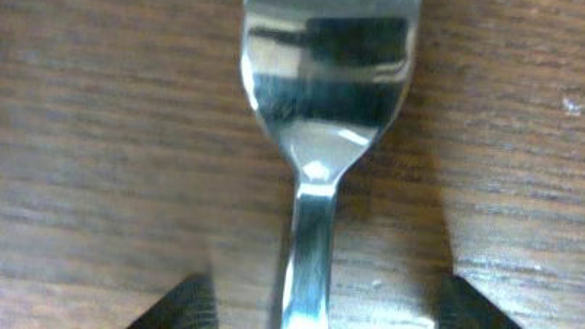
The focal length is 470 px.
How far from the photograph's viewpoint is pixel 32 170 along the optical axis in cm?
9.7

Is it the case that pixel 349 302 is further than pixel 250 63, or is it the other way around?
pixel 349 302

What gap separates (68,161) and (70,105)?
11 mm

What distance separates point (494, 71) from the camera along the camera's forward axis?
85 mm

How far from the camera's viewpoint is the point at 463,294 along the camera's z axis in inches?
3.21

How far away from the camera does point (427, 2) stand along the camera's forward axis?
0.271 feet

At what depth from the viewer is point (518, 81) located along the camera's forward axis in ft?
0.280

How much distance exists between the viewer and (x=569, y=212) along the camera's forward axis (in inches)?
3.62

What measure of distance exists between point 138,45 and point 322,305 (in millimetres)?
63

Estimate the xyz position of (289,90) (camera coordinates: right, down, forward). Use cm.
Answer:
(0.0, -1.2, 7.7)

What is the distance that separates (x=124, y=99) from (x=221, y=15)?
25 millimetres

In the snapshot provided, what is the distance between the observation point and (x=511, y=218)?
3.66 inches

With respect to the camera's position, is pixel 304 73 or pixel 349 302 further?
pixel 349 302

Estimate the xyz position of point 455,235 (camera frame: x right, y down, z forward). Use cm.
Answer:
(3.3, 1.4, 9.5)

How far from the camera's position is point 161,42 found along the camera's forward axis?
3.48 inches

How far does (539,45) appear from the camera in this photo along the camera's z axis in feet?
0.273

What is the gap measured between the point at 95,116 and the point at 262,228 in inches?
1.55

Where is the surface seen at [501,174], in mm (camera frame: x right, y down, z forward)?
(41, 2, 91)

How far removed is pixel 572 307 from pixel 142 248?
3.56 inches
